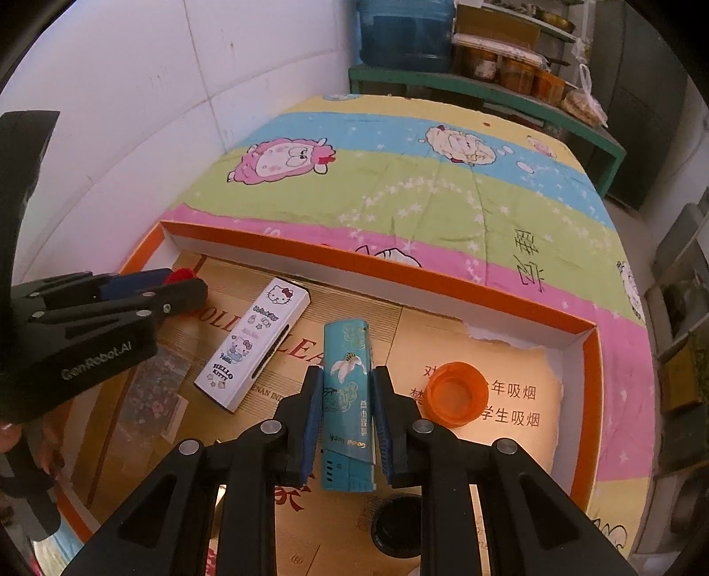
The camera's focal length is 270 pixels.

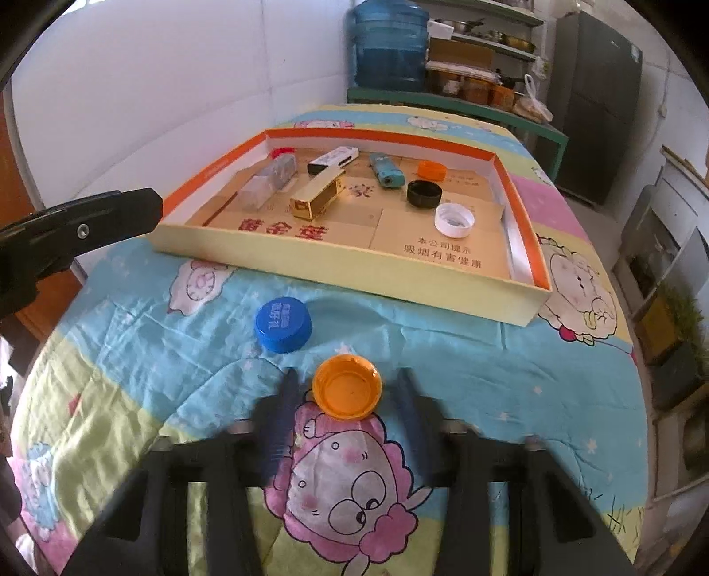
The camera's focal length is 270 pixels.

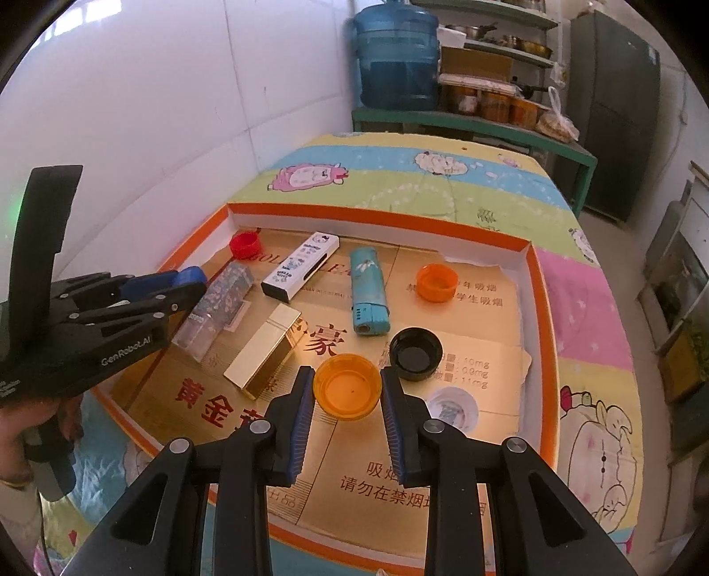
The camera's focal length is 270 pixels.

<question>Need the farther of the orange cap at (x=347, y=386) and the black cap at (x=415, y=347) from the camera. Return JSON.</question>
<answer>{"value": "black cap"}</answer>
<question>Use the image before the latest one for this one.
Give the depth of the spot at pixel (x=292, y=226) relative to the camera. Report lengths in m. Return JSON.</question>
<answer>{"value_m": 0.205}</answer>
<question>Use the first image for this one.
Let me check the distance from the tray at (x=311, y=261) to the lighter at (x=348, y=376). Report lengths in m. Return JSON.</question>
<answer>{"value_m": 0.067}</answer>
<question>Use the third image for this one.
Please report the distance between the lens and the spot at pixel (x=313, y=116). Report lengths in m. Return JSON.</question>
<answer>{"value_m": 0.529}</answer>
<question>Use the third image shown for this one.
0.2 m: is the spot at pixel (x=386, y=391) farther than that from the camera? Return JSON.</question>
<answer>{"value": false}</answer>
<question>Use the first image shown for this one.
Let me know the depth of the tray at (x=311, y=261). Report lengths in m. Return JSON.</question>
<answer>{"value_m": 0.149}</answer>
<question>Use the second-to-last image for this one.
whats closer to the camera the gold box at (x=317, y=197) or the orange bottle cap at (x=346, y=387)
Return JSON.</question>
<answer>{"value": "orange bottle cap"}</answer>
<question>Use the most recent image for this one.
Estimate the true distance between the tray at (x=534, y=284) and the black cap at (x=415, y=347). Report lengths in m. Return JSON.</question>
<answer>{"value_m": 0.103}</answer>
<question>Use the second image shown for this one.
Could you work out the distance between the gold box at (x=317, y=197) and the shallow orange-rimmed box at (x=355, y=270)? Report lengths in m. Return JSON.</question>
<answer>{"value_m": 0.088}</answer>
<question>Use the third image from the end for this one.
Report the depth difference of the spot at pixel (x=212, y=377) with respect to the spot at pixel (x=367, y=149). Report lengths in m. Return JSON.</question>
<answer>{"value_m": -0.138}</answer>
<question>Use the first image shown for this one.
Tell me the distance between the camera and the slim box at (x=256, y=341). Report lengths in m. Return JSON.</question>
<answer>{"value_m": 0.132}</answer>
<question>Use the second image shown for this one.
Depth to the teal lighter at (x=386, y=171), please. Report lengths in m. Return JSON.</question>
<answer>{"value_m": 0.231}</answer>
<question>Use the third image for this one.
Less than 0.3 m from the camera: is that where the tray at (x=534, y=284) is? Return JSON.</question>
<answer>{"value": true}</answer>
